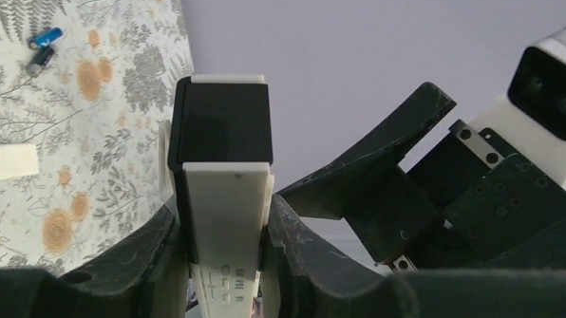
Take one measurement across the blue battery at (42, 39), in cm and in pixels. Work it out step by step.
True size ≈ 3.6 cm
Edge pixels: (29, 46), (61, 30)
Apparent size = √((61 − 29)² + (46 − 30)²) = 36 px
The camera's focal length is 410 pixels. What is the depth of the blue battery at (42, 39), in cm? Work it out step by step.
Depth = focal length × true size ÷ apparent size = 410 × 3.6 ÷ 36 = 41.0 cm
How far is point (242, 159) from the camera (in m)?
0.09
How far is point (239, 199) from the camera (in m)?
0.10
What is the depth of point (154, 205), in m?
0.59
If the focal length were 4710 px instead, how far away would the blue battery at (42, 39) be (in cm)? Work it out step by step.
Depth = focal length × true size ÷ apparent size = 4710 × 3.6 ÷ 36 = 471.0 cm
